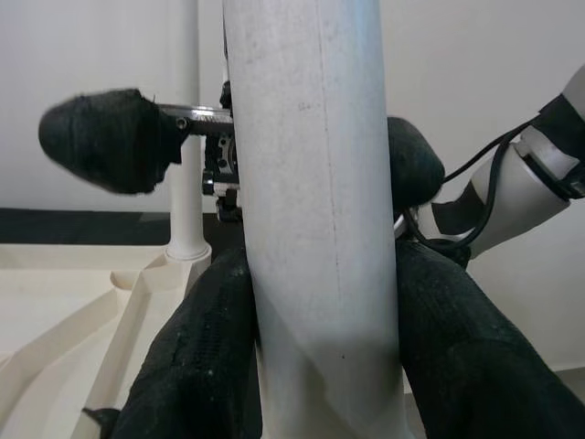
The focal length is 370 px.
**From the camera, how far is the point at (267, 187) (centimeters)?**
approx. 7.6 cm

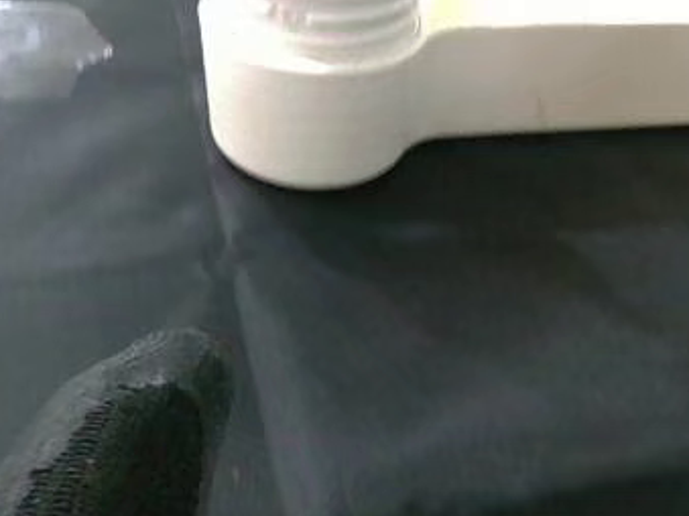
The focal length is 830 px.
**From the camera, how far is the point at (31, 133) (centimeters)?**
approx. 23.1 cm

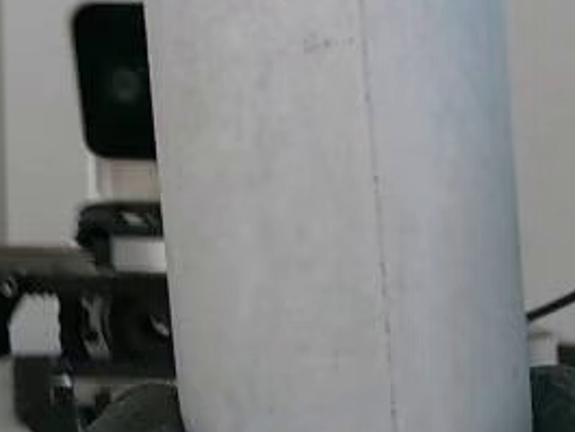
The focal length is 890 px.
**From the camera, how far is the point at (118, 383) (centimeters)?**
approx. 18.8 cm

